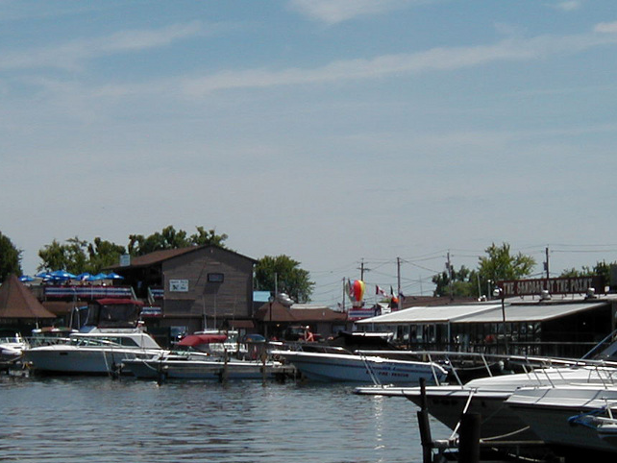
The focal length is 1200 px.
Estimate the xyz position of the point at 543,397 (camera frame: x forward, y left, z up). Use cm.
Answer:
(2289, -449, -317)

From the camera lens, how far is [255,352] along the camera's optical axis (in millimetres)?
79636

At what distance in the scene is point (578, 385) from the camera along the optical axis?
77.3 feet

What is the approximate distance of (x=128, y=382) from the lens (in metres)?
64.5

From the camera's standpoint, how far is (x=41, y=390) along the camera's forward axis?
57369mm

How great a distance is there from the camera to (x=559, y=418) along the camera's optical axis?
22393mm

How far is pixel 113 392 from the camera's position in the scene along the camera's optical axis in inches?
2203

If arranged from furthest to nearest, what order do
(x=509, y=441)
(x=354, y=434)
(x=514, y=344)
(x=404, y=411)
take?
(x=514, y=344) → (x=404, y=411) → (x=354, y=434) → (x=509, y=441)

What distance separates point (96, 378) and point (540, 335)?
25.3 meters

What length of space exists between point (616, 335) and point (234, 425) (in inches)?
516

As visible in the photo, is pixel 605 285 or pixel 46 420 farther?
pixel 605 285

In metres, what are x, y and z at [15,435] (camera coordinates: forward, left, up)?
(33.88, 8.28, -5.77)

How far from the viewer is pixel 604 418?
798 inches

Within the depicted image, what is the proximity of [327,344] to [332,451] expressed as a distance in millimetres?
46581

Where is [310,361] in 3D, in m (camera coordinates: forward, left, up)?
(63.26, -0.13, -6.86)

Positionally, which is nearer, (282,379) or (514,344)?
(514,344)

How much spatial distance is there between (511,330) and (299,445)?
32475mm

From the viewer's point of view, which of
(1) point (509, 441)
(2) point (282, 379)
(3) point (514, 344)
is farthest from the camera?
(2) point (282, 379)

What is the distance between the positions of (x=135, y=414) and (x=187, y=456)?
14.8 m

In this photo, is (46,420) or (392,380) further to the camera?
(392,380)

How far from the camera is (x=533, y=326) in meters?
62.8

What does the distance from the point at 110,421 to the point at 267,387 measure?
20808 millimetres

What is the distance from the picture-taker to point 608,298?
59.4 m
